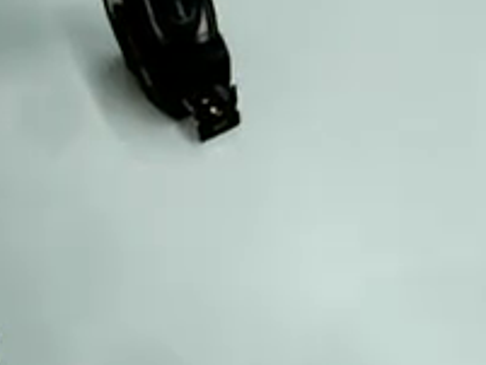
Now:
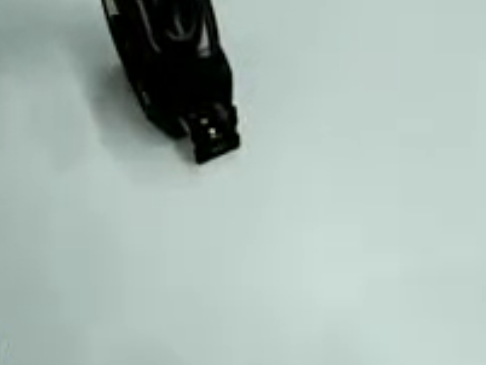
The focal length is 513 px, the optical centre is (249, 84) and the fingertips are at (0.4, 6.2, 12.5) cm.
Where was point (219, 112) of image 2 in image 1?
[220, 93]
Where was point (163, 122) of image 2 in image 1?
[166, 104]
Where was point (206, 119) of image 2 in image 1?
[207, 99]
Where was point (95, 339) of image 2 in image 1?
[93, 338]
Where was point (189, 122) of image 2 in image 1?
[192, 102]
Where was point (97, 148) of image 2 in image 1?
[100, 132]
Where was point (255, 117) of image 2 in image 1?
[252, 99]
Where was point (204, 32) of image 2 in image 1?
[203, 17]
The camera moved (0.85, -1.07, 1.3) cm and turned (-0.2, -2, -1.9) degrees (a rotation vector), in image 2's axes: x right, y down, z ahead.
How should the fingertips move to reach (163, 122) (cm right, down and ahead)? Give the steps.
In image 1: (166, 104)
Lens distortion: small
Without the rotation = (166, 104) rotated by (0.2, 2, 1.9) degrees = (184, 100)
Disparity in y = 100 - 122 = -22 px
Pixels from centre = 100 - 84 = 16 px
Depth = (focal length × move down - pixels from centre × move ahead) / disparity = (513 × (-1.07) - 16 × 1.3) / (-22) = (-548.91 - 20.8) / (-22) = -569.71 / (-22) = 25.9 cm
Right of the camera = (x - centre x) × depth / focal length = (163 - 249) × 25.9 / 513 = -4.3 cm
Down from the camera = (y - centre y) × depth / focal length = (122 - 84) × 25.9 / 513 = 1.9 cm
From the fingertips = (right, down, depth) - fingertips = (-4.3, 1.9, 25.9) - (0.4, 6.2, 12.5) = (-4.7, -4.3, 13.4) cm
Would the fingertips close on that exact spot? no
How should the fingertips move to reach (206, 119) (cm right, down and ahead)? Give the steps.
In image 1: (207, 99)
Lens distortion: small
Without the rotation = (207, 99) rotated by (0.2, 2, 1.9) degrees = (225, 96)
Disparity in y = 96 - 119 = -23 px
Pixels from centre = 96 - 84 = 12 px
Depth = (focal length × move down - pixels from centre × move ahead) / disparity = (513 × (-1.07) - 12 × 1.3) / (-23) = (-548.91 - 15.6) / (-23) = -564.51 / (-23) = 24.5 cm
Right of the camera = (x - centre x) × depth / focal length = (206 - 249) × 24.5 / 513 = -2.1 cm
Down from the camera = (y - centre y) × depth / focal length = (119 - 84) × 24.5 / 513 = 1.7 cm
From the fingertips = (right, down, depth) - fingertips = (-2.1, 1.7, 24.5) - (0.4, 6.2, 12.5) = (-2.5, -4.5, 12.0) cm
Would the fingertips close on that exact spot? no
